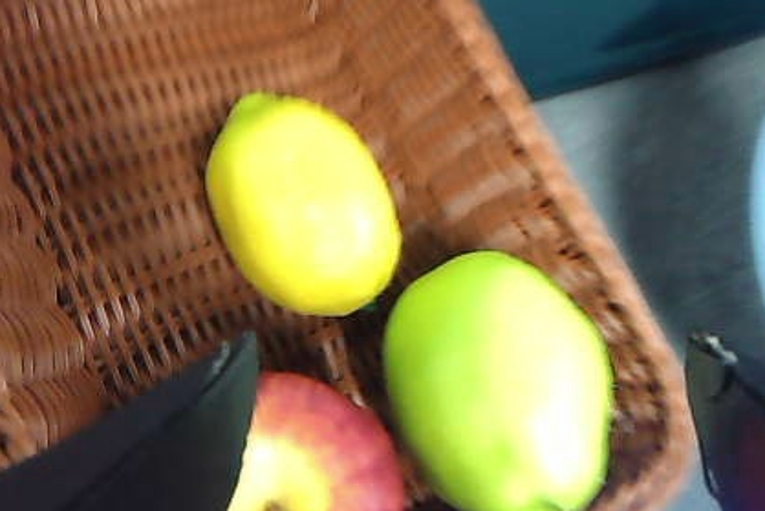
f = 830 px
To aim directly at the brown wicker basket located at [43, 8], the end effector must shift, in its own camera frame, up.
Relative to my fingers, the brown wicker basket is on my left.
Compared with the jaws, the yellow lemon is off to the left.
